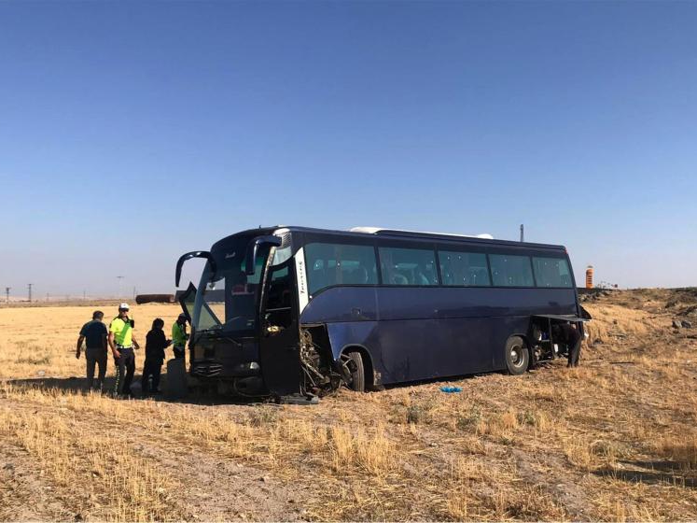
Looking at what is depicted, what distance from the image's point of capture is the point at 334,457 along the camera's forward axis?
711 cm

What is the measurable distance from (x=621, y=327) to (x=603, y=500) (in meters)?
28.6

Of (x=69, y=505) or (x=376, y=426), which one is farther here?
(x=376, y=426)

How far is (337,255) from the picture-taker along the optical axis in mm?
12719

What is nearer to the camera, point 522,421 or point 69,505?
point 69,505

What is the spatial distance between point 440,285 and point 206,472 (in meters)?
9.22

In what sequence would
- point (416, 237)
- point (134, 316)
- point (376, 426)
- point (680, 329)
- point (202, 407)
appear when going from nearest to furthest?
point (376, 426) → point (202, 407) → point (416, 237) → point (680, 329) → point (134, 316)

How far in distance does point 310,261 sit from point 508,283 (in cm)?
715

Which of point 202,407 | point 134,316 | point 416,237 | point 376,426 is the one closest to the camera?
point 376,426

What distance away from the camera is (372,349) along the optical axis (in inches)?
516

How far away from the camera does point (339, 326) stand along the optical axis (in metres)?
12.4

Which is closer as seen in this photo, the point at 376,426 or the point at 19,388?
the point at 376,426

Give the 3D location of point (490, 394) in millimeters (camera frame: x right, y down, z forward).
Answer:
(3020, 2833, 13085)

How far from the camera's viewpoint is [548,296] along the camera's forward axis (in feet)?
60.4

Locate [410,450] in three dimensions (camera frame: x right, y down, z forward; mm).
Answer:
(780, 2391, 7797)

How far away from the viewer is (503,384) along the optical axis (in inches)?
577

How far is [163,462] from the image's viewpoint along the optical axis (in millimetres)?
6902

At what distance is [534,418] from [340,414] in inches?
125

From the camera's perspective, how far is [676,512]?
5.59 metres

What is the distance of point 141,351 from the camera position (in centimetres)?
2371

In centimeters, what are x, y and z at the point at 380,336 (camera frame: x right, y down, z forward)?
(68, 161, 1324)

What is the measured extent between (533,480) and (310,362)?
242 inches

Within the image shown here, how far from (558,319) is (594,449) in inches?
430
